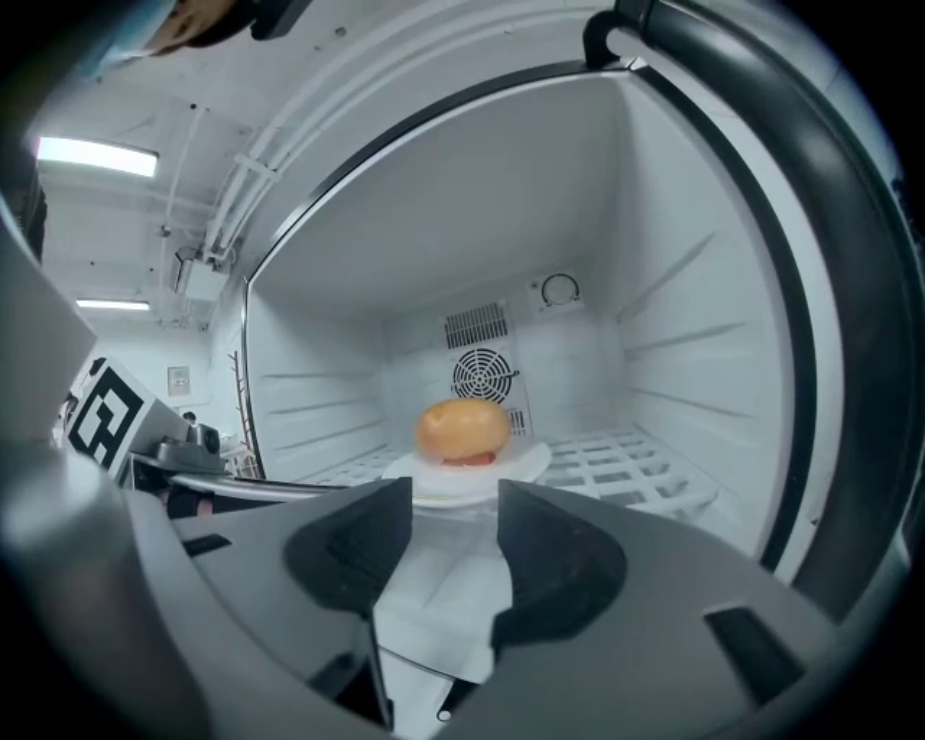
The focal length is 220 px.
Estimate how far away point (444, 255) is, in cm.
21.8
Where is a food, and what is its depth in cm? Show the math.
Pixel: (460, 429)
Endpoints: (416, 432), (509, 432)
Apparent size = 509 - 416 = 93 px
Physical size ≈ 8.3 cm
Depth = focal length · physical size / apparent size = 220 · 8.3 / 93 = 19.6 cm
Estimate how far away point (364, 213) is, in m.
0.141
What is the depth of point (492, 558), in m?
0.247
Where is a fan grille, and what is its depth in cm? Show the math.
Pixel: (483, 373)
Endpoints: (454, 369), (513, 378)
Apparent size = √((513 - 454)² + (378 - 369)²) = 60 px
Physical size ≈ 8.1 cm
Depth = focal length · physical size / apparent size = 220 · 8.1 / 60 = 29.7 cm
